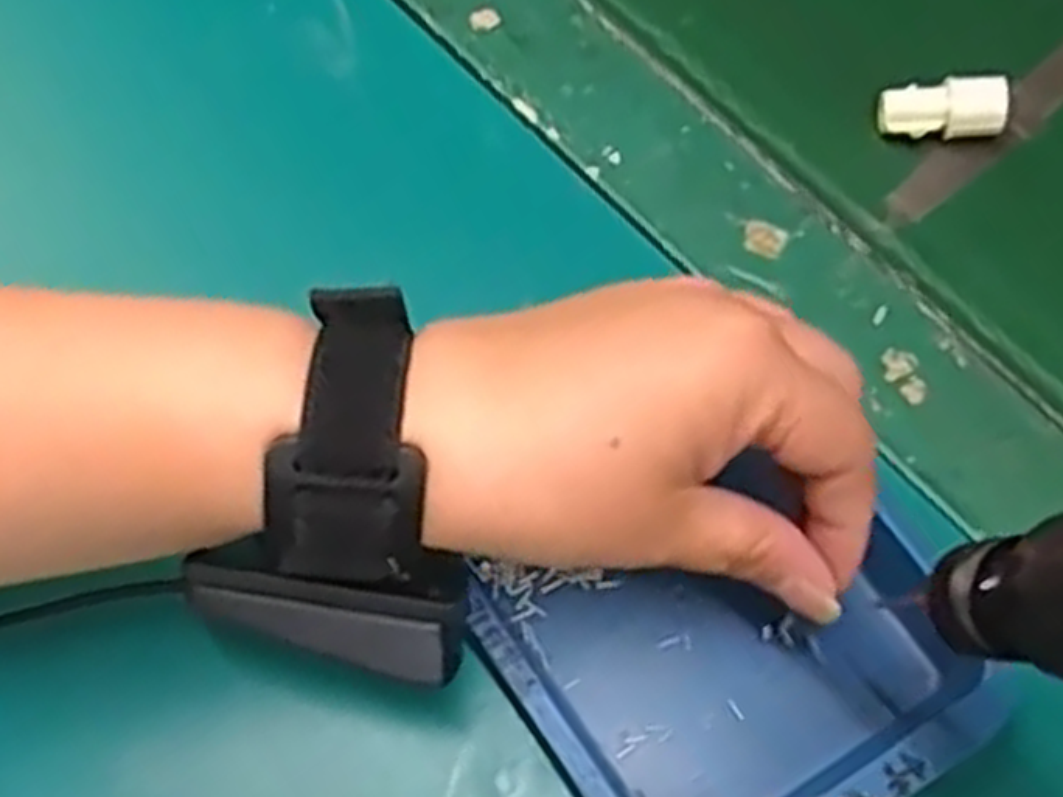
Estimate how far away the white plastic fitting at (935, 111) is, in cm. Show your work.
Endpoints: (876, 111), (1010, 105)
Physical size ≈ 4.6 cm
Apparent size = √((1010 − 876)² + (111 − 105)²) = 134 px
Focal length ≈ 1230 px
Depth = focal length × physical size ÷ apparent size = 1230 × 4.6 ÷ 134 = 42.2 cm
